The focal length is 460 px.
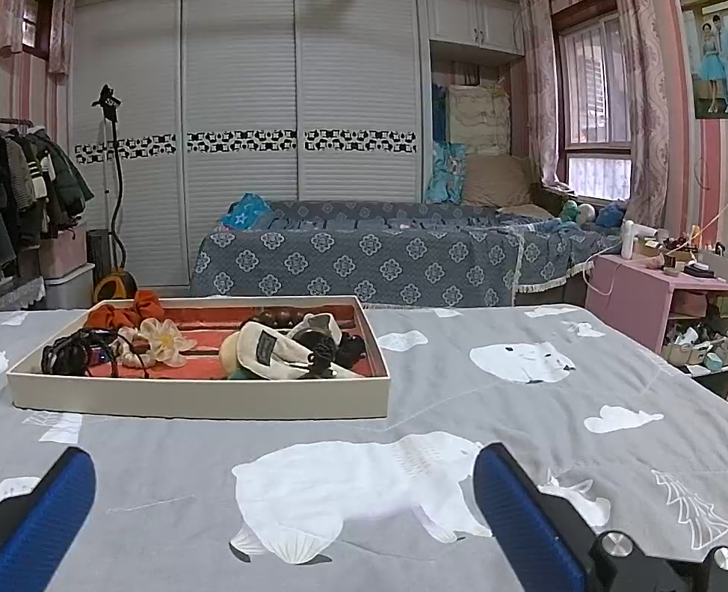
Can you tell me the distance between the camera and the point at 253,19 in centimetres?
315.0

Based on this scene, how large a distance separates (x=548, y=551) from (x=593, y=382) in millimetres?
386

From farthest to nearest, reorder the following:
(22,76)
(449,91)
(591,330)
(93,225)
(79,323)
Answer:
(449,91), (93,225), (22,76), (591,330), (79,323)

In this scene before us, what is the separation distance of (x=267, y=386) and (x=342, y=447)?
2.88 inches

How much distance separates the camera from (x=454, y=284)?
1808 millimetres

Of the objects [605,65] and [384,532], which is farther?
[605,65]

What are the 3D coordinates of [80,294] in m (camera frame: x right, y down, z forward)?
(-1.958, -0.027, 2.773)

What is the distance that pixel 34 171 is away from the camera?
189.1 centimetres

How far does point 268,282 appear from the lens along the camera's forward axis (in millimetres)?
1675

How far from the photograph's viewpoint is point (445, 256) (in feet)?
5.841

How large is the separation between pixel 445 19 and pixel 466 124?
93.9cm

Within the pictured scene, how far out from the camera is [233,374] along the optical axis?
1.213ft

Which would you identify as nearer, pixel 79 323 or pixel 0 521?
pixel 0 521

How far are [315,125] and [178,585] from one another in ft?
11.896

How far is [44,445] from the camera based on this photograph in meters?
0.269

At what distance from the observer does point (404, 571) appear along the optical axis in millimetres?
200

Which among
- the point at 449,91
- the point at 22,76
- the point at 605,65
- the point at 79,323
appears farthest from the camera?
the point at 449,91

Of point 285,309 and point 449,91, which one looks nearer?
point 285,309

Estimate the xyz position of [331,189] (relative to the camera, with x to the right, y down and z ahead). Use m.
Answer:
(-0.245, -0.850, 3.617)

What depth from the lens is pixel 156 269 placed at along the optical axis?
348.8 cm

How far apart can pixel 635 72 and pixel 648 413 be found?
8.512 feet

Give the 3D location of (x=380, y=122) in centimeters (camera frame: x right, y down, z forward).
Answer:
(16.5, -139.5, 354.3)

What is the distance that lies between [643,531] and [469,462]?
0.427 feet
